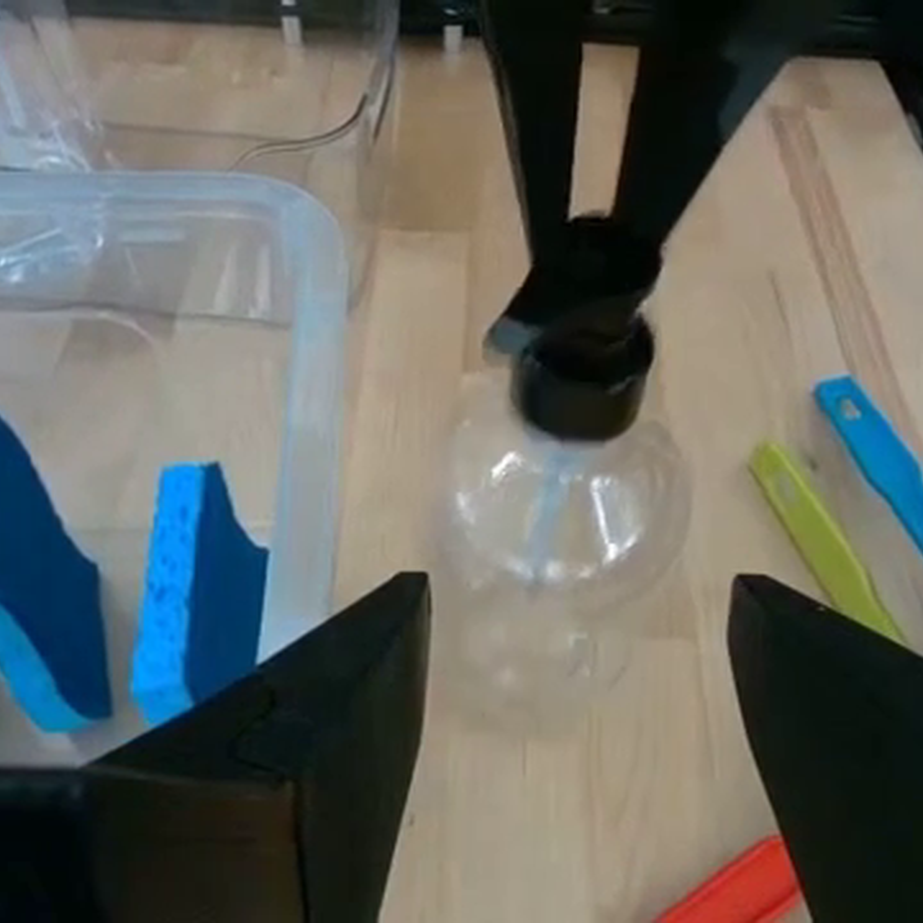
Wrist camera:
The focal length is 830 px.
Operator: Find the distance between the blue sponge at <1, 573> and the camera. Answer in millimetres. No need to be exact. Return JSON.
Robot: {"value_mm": 231}
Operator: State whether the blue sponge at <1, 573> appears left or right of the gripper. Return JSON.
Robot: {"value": "left"}
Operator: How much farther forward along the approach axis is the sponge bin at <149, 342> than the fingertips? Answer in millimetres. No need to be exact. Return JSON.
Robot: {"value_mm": 292}
